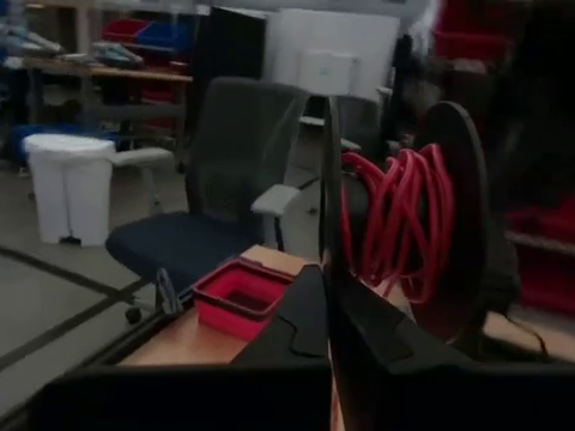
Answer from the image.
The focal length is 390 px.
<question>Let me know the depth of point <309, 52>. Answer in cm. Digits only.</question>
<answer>438</answer>
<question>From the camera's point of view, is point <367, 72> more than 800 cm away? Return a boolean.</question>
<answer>false</answer>
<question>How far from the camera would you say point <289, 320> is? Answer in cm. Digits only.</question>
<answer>7</answer>
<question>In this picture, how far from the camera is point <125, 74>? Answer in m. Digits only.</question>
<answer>3.30</answer>
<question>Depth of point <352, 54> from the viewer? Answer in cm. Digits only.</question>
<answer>419</answer>
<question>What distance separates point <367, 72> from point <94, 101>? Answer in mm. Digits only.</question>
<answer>2693</answer>
